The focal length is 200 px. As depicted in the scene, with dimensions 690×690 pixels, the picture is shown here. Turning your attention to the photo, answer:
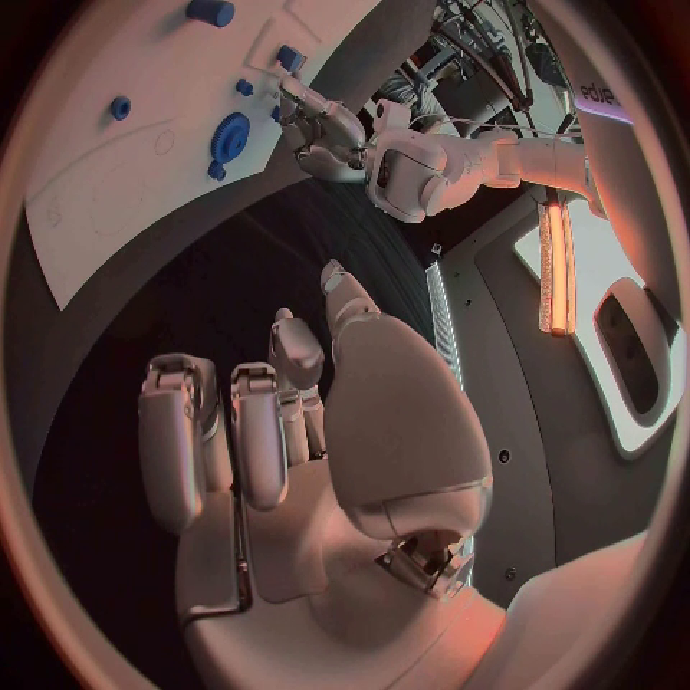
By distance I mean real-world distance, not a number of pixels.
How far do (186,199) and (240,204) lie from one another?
205 millimetres

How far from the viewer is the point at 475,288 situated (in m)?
1.925

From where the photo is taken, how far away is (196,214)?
0.789ft

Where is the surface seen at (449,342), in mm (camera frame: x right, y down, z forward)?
(1168, -14, 1872)

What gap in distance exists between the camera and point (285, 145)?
0.353 meters

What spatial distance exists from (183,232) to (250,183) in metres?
0.181

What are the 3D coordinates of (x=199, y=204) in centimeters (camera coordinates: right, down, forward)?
(-22.7, -18.1, 23.2)

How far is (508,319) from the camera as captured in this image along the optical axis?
4.611ft

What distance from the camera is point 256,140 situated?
234mm

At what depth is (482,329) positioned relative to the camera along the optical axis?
161.4cm

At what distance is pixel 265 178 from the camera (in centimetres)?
38.2

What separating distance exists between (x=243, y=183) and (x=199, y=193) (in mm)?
138

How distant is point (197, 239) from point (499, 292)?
238.7 cm

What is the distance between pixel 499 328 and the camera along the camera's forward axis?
1.458 meters

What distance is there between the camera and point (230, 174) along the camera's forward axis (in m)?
0.244

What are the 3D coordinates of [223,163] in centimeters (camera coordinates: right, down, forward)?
(-15.9, -19.9, 19.1)

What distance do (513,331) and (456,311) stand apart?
0.751 meters
